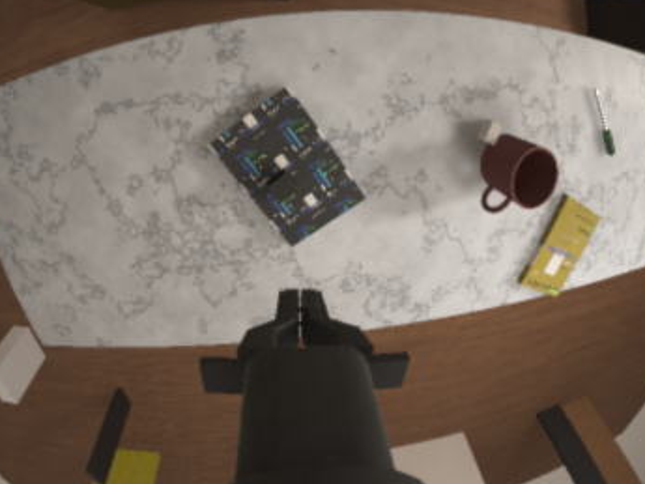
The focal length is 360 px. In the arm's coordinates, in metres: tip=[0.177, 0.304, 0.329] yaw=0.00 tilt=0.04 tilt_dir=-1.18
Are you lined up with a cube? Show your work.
Cube: at (283, 185)
Where the gripper would land: (284, 164)
Error right in the image ≈ -0.002 m
Error up in the image ≈ -0.020 m
Image right, in the arm's axes = (cos(yaw), sin(yaw)) = (cos(0.00), sin(0.00)) = (1.000, 0.000)
Image up, in the arm's axes = (-sin(yaw), cos(yaw)) = (0.000, 1.000)
Move = error right · image right + error up · image up = -0.002 · (1.000, 0.000) + (-0.020) · (0.000, 1.000) = (-0.002, -0.020) m
Goal = tip + move = (0.177, 0.304) + (-0.002, -0.020) = (0.175, 0.284) m
Length of the move = √((-0.002)² + (-0.020)²) = 0.02010 m
Lined up (within 0.02 m)? 0.02010 ≥ 0.02, so no
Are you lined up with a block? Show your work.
Block: at (490, 131)
Where the gripper would land: (284, 164)
Error right in the image ≈ 0.294 m
Error up in the image ≈ 0.059 m
Image right, in the arm's axes = (cos(yaw), sin(yaw)) = (cos(0.00), sin(0.00)) = (1.000, 0.000)
Image up, in the arm's axes = (-sin(yaw), cos(yaw)) = (0.000, 1.000)
Move = error right · image right + error up · image up = 0.294 · (1.000, 0.000) + 0.059 · (0.000, 1.000) = (0.294, 0.059) m
Goal = tip + move = (0.177, 0.304) + (0.294, 0.059) = (0.471, 0.363) m
Length of the move = √(0.294² + 0.059²) = 0.300 m
Lined up (within 0.02 m)? 0.300 ≥ 0.02, so no
